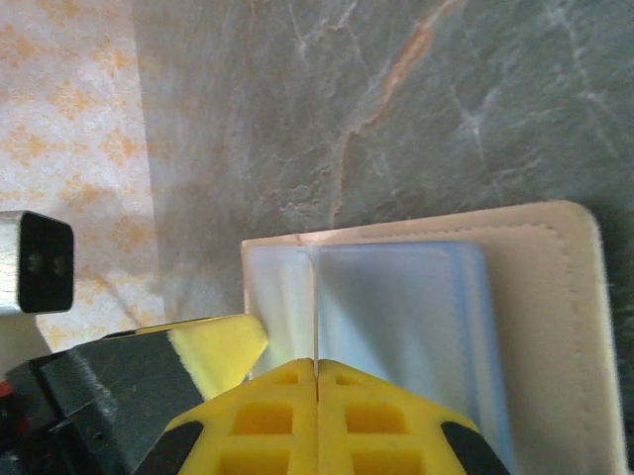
- Answer this for the image: the point at (306, 52) closer to the camera than the open card holder at (555, 328)? (yes/no)
= No.
- Looking at this photo, what's the depth of the point at (449, 282) (centimeters)?
= 8.0
- Can you tell if the point at (347, 142) is closer to the camera than the point at (424, 232)? (yes/no)
= No.
